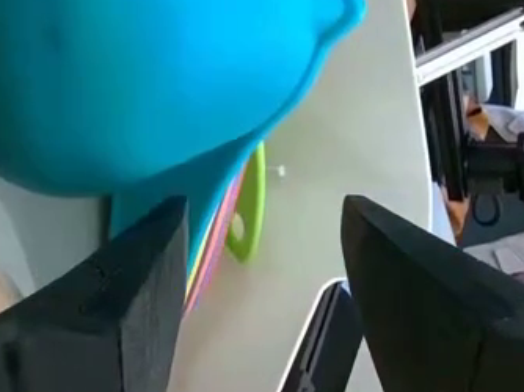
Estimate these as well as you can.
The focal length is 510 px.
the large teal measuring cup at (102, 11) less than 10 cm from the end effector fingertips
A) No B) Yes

B)

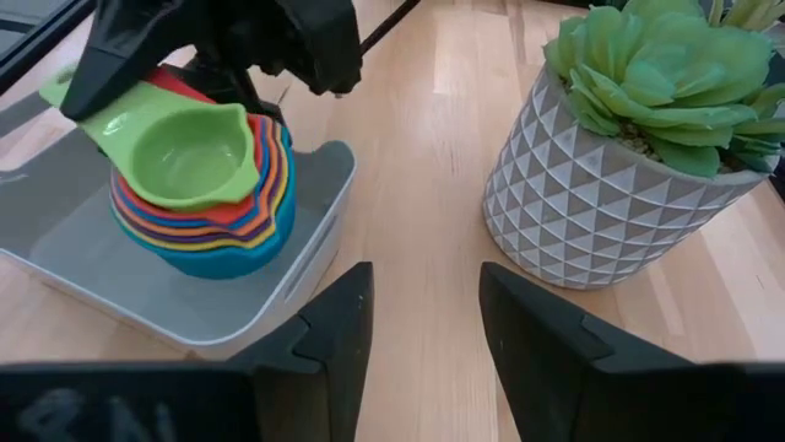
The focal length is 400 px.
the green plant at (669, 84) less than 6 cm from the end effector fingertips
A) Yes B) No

B)

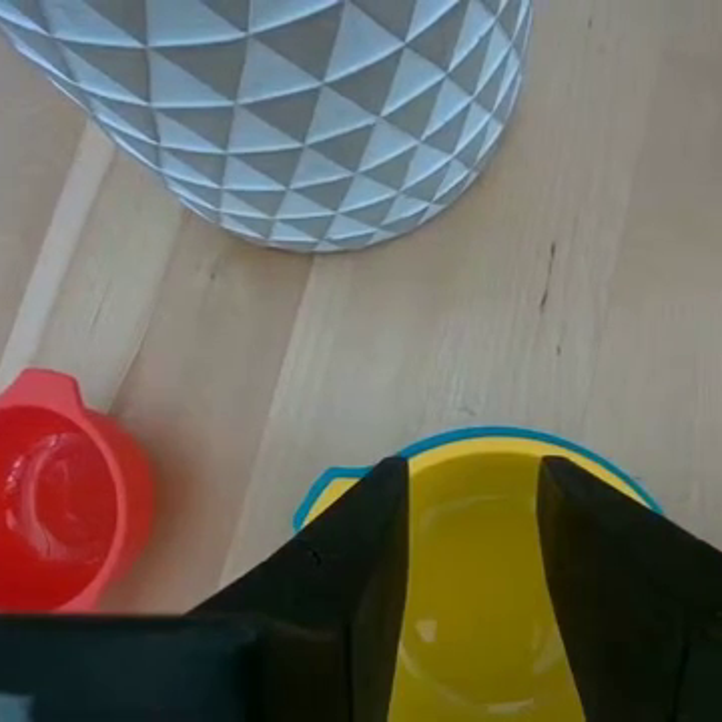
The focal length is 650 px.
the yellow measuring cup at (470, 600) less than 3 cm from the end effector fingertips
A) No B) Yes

A)

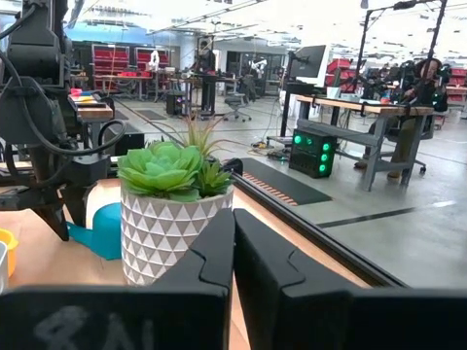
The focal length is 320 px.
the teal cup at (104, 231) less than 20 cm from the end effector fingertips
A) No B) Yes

A)

